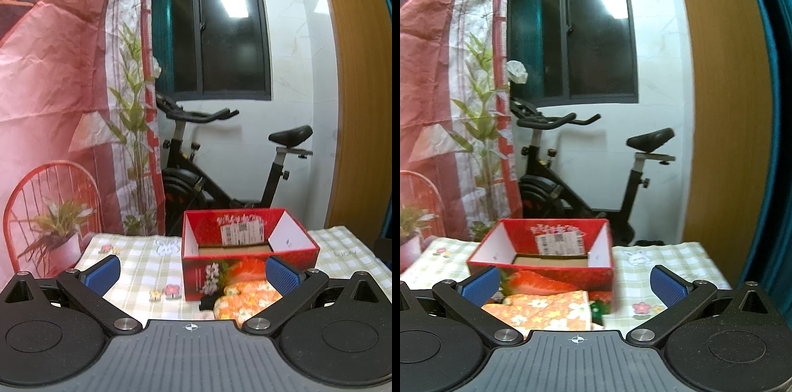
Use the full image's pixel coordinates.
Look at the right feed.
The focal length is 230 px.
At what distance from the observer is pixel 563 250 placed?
2.128 ft

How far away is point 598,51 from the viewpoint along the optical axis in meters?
1.395

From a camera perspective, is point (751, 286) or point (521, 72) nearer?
point (751, 286)

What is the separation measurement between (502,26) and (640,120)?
0.968 metres

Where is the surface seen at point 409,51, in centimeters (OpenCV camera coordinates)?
(-62.8, -53.1, 49.1)

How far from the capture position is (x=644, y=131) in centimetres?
135.4

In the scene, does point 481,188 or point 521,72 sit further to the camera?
point 521,72

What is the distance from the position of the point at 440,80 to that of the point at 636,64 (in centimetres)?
109.4

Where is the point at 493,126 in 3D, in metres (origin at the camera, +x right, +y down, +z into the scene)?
(-0.485, -0.341, 1.007)

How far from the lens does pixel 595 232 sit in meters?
0.636

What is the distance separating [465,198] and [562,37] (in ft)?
4.384

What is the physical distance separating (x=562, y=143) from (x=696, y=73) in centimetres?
103.9

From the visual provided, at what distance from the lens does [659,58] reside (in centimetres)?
118.2

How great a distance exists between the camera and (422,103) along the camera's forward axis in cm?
61.3

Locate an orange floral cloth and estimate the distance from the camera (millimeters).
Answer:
[542, 308], 366 millimeters

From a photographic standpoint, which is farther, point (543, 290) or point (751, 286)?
point (543, 290)

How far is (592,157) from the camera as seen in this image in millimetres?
1489

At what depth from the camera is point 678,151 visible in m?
1.329
